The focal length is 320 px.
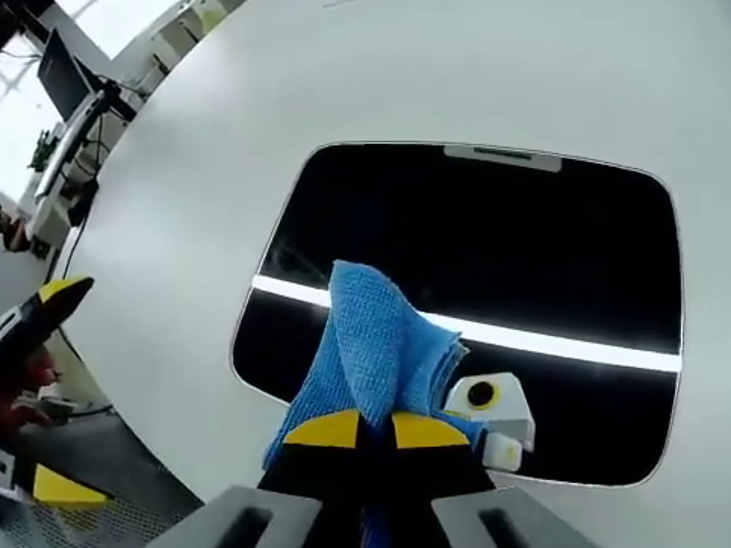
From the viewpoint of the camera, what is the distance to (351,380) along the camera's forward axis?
0.359ft

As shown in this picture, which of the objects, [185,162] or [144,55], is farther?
[144,55]

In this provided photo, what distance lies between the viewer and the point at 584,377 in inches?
4.13

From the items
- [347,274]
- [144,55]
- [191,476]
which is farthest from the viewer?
[144,55]

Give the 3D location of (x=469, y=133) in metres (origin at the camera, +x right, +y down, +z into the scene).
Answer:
(0.065, -0.086, 0.176)

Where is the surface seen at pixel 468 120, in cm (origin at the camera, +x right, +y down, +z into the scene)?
(6.7, -9.9, 18.0)

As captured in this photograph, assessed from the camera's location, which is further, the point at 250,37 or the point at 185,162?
the point at 250,37

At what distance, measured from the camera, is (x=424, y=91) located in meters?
0.20

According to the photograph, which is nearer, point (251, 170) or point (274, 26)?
point (251, 170)

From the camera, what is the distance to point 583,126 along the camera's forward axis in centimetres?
15.0

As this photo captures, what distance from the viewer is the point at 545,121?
0.527 ft

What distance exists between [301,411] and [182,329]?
0.14 meters

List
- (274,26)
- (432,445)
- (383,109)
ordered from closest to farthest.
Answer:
(432,445) → (383,109) → (274,26)

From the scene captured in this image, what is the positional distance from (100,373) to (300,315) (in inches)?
9.99

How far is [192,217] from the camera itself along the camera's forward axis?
0.805 ft

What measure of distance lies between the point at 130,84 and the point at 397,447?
4.90 meters

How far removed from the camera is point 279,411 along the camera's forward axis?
153 mm

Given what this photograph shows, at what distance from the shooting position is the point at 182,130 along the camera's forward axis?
0.34 meters

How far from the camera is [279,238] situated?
0.623 feet

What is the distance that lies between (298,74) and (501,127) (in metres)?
0.22

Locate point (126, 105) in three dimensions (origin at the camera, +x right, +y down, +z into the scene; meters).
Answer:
(-0.674, -0.477, 0.616)

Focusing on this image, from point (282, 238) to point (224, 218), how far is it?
2.80 inches

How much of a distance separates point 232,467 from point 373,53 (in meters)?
0.35
